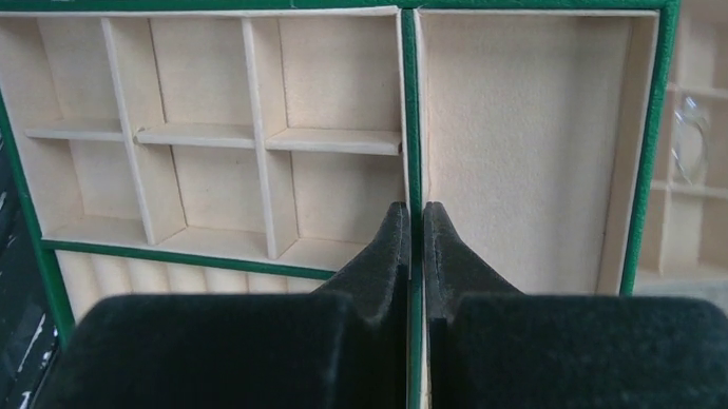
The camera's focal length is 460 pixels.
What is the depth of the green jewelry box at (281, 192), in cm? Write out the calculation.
True size ≈ 19.9 cm
Opposite edges: (20, 195), (648, 189)
Size in pixels = √((648 - 20)² + (195 - 189)²) = 628 px
Distance from the camera = focal length × true size / size in pixels = 460 × 19.9 / 628 = 14.6 cm
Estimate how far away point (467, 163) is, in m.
0.147
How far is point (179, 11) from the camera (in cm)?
13.1
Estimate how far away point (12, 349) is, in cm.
24.3
